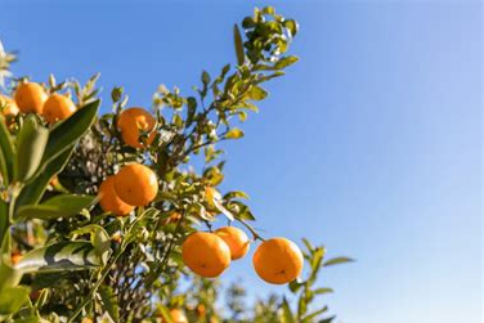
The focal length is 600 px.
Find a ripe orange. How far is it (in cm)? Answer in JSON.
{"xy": [278, 260], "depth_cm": 76.8}
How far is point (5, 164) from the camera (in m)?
0.484
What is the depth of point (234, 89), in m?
0.866
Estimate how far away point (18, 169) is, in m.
0.476
